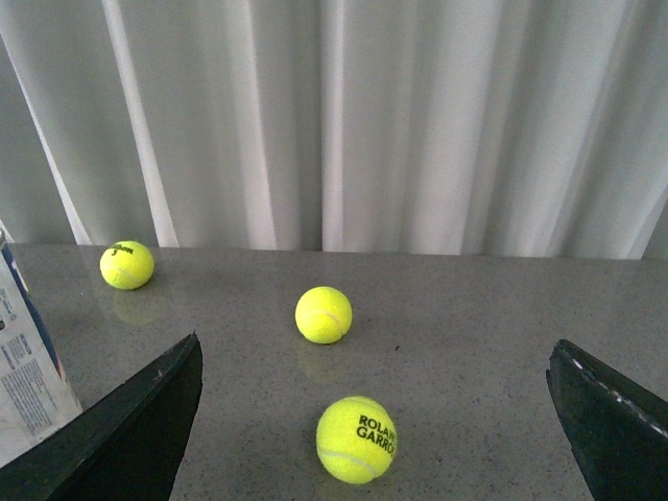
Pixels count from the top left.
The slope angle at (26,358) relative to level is 90°.
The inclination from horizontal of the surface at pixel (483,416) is 0°.
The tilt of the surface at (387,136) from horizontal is 86°.
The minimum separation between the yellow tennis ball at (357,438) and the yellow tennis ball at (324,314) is 125 millimetres.
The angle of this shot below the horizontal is 28°.
